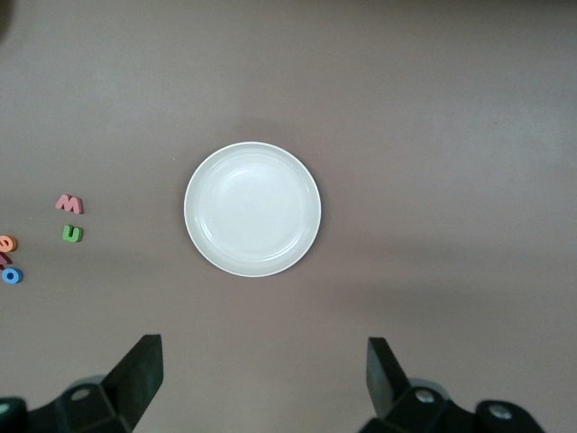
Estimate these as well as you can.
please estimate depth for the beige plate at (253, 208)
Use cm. In this image, the depth of the beige plate at (253, 208) is roughly 53cm.
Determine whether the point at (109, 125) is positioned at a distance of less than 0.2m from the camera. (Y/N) N
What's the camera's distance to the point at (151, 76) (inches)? The distance from the camera to the point at (151, 76) is 20in.
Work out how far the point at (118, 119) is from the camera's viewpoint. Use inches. Along the camera's viewing axis, the point at (118, 119) is 20in out.
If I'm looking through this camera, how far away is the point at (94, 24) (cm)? From where the picture was taken, the point at (94, 24) is about 49cm away.
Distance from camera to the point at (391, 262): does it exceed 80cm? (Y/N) N
